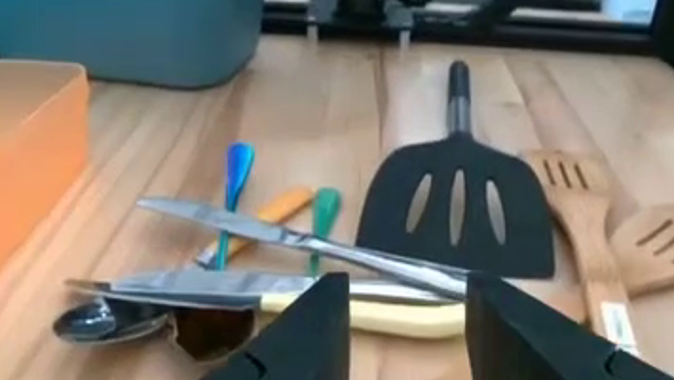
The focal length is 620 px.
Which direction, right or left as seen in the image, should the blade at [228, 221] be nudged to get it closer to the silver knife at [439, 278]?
right
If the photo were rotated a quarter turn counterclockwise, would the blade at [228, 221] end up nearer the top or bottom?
bottom
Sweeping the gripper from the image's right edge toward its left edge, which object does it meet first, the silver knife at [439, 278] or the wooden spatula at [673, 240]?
the wooden spatula
